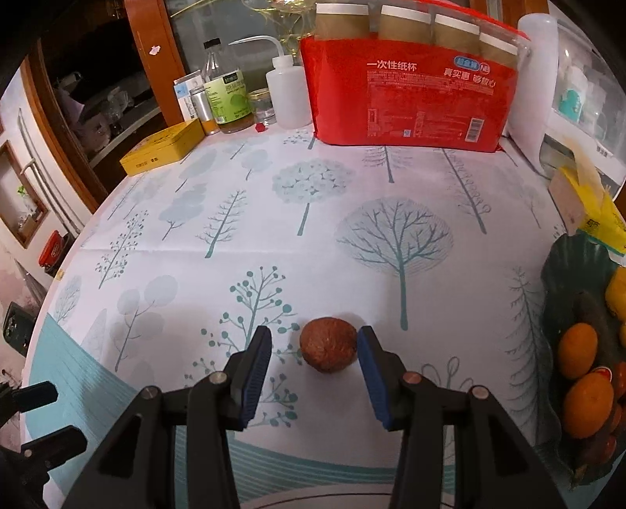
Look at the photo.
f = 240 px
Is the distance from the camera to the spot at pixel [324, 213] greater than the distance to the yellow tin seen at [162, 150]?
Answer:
no
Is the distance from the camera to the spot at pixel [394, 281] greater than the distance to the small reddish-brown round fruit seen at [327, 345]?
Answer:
yes
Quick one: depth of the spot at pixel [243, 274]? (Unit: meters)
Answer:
0.183 m
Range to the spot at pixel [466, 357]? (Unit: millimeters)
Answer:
123 mm
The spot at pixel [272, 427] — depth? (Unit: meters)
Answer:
0.118 m
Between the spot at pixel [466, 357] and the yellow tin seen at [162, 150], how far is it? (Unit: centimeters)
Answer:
51.0 cm
